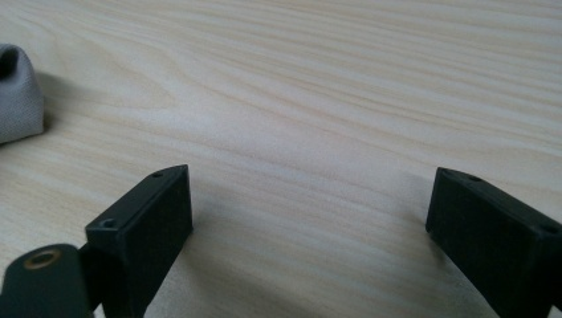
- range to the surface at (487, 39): 14.7 centimetres
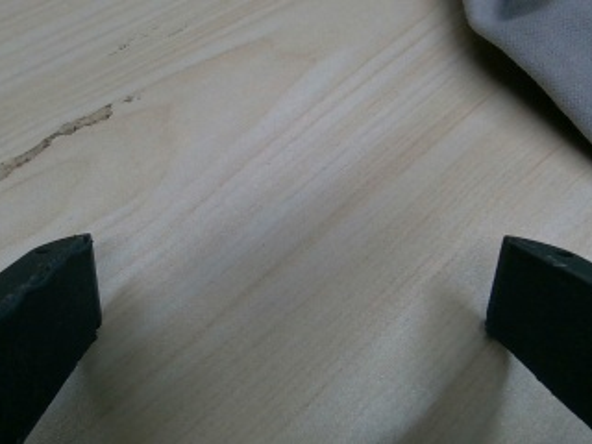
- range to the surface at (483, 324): 10.8 centimetres
